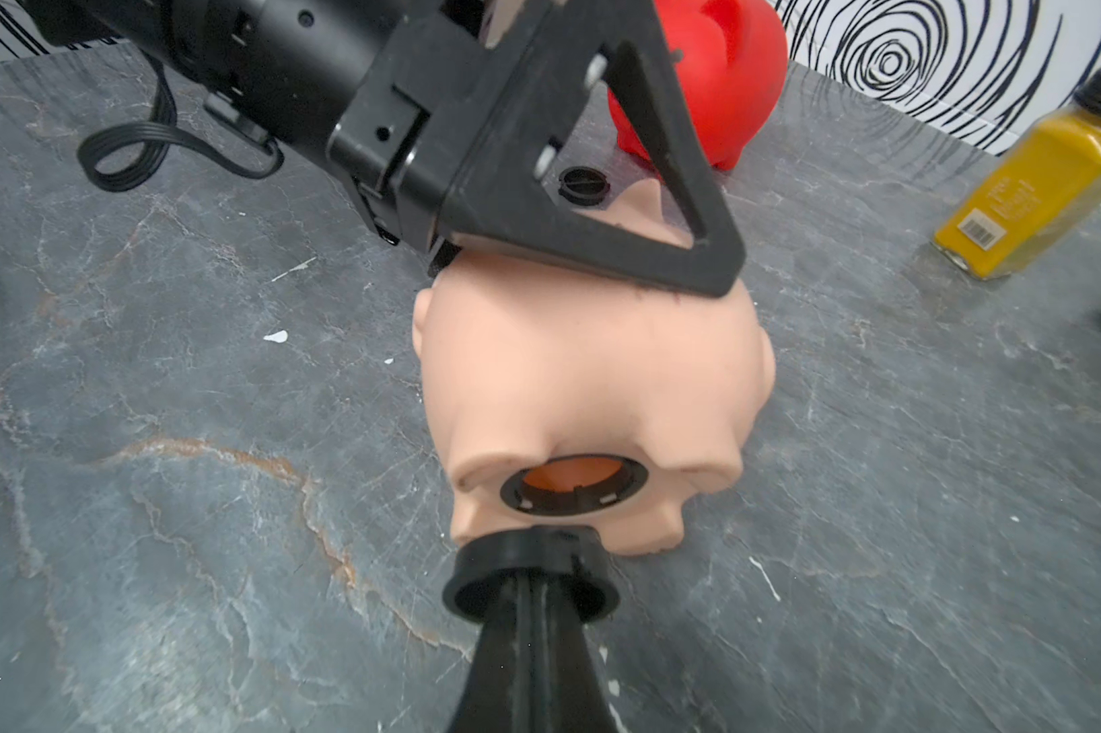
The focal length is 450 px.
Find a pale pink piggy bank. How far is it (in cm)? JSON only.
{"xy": [597, 387], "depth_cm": 10.9}
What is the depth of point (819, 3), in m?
0.498
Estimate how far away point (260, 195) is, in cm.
28.1
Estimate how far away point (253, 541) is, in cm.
16.5
